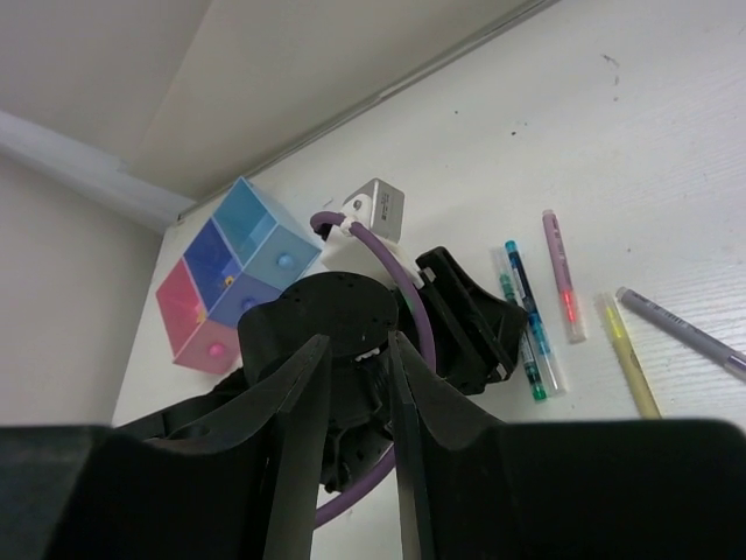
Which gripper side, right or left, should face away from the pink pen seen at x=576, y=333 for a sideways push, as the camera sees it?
left
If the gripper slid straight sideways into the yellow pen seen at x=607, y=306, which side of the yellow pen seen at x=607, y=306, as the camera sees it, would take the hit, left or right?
left
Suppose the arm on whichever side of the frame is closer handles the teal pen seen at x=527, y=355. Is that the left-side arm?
no
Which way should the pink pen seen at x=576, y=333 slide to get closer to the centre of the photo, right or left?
left
